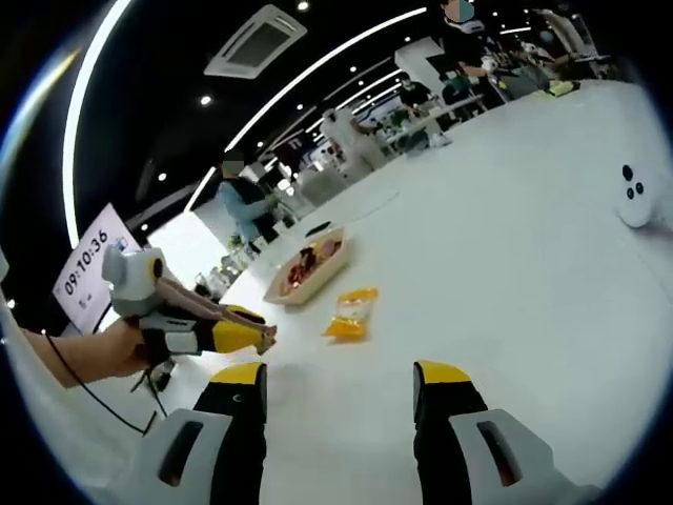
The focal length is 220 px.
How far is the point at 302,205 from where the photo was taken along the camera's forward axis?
244.1 centimetres

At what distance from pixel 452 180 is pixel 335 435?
43.4 cm

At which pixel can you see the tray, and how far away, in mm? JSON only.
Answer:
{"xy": [334, 270], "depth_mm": 367}

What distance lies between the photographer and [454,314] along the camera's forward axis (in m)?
0.165

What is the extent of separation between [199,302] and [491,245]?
30.9 cm

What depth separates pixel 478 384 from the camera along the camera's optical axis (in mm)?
106

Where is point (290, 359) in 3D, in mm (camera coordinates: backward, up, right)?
(-262, -127, -64)

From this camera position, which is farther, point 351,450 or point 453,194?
point 453,194

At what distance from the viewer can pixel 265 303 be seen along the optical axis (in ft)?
1.654

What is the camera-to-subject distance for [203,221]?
4.771 m

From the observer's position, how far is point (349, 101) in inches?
187.67

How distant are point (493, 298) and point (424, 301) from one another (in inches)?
2.74

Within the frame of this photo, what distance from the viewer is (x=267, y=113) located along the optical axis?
3992mm

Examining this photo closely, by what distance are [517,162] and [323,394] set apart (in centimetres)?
43.6

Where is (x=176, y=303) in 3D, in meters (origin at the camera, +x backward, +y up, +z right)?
(-0.176, -0.043, -0.164)

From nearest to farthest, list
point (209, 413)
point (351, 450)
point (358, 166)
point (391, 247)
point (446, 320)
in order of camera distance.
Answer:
1. point (209, 413)
2. point (351, 450)
3. point (446, 320)
4. point (391, 247)
5. point (358, 166)

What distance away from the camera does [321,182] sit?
1907 millimetres

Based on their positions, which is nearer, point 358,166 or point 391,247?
point 391,247
